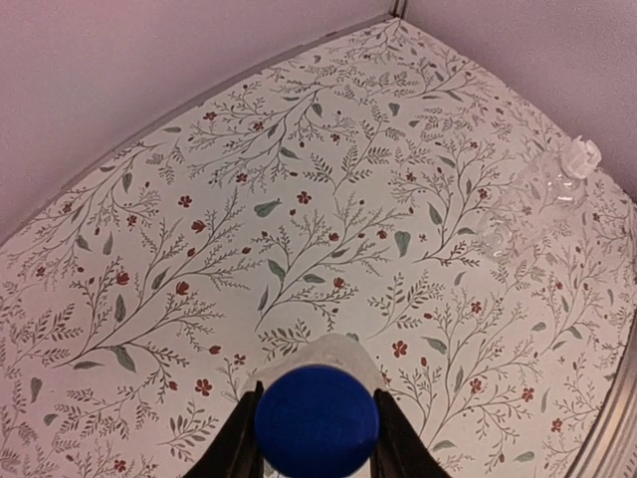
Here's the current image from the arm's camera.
1. how far away is point (x=367, y=19) from the camera in this shot
Roughly is fine. Tell me briefly.
Around 63 cm.
2. I'd like to know the distance between point (x=400, y=455) and point (x=123, y=65). Roughly is fine. Tell me briefly.
approx 47 cm
3. Give me the direct distance from point (x=75, y=145) to point (x=323, y=385). Roughly is fine. Tell me briefly.
Straight line: 47 cm.
4. I'd like to know which is nearer the camera: point (x=171, y=399) or point (x=321, y=250). Answer in a sentence.
The closer one is point (x=171, y=399).
5. How much further from the lens than point (x=323, y=385) is point (x=123, y=65)? Roughly is fine. Tell me briefly.
Around 27 cm, I think.
